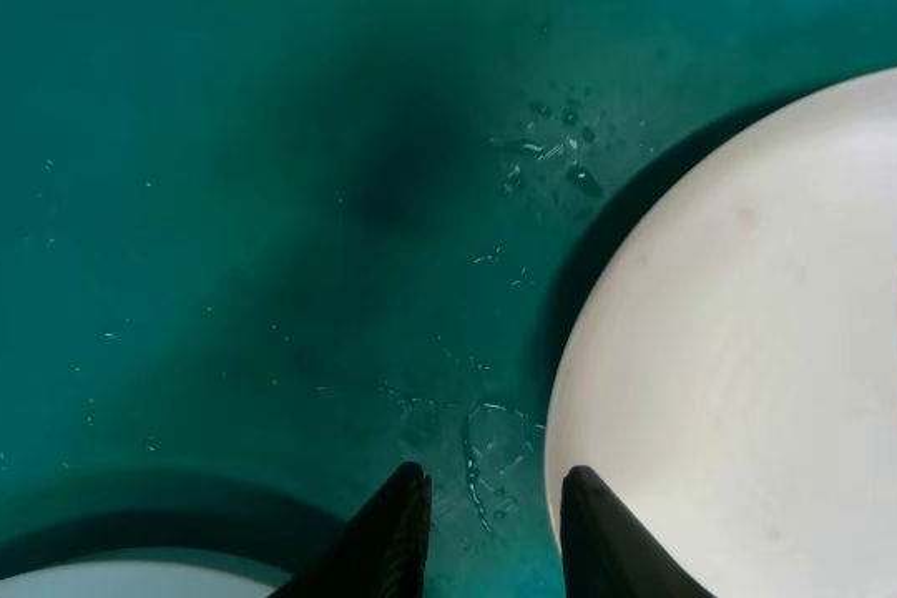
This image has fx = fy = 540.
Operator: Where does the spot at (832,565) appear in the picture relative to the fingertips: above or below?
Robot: Below.
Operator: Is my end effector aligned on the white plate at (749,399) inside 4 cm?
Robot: No.
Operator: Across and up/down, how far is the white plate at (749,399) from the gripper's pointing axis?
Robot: Right: 2.9 in, down: 0.9 in.
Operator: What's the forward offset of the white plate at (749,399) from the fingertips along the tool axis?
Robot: 2.3 in.
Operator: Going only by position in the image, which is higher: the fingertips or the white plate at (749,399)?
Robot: The white plate at (749,399).
